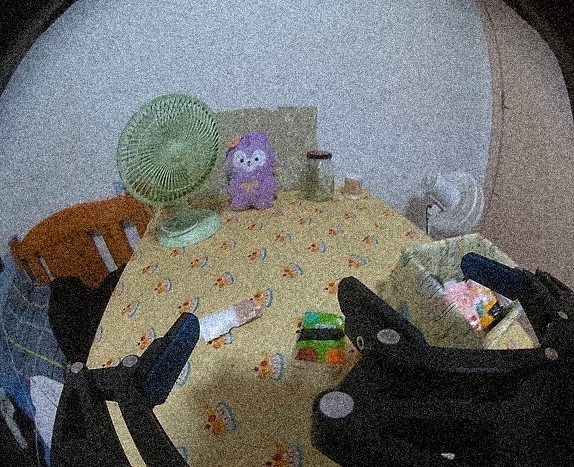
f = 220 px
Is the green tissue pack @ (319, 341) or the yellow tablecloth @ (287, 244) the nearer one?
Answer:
The green tissue pack is the nearer one.
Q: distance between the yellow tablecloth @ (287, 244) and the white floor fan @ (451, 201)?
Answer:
Roughly 67.7 cm in a straight line.
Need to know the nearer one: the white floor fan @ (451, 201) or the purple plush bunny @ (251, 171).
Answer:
The purple plush bunny.
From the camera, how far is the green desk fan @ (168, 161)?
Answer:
Somewhere near 31.9 cm.
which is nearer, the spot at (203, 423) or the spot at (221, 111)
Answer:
It's the spot at (203, 423).
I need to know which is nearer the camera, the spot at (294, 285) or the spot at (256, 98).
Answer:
The spot at (294, 285).
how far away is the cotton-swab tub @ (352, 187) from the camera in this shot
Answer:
Depth: 62.4 cm.
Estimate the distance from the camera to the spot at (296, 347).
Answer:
Roughly 23.2 cm from the viewpoint.
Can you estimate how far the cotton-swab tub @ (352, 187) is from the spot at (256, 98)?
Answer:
Best guess: 39.3 cm.
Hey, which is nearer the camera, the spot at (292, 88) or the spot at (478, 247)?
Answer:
It's the spot at (478, 247).
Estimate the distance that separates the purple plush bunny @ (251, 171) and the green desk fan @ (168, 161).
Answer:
About 26.1 cm, straight-line.
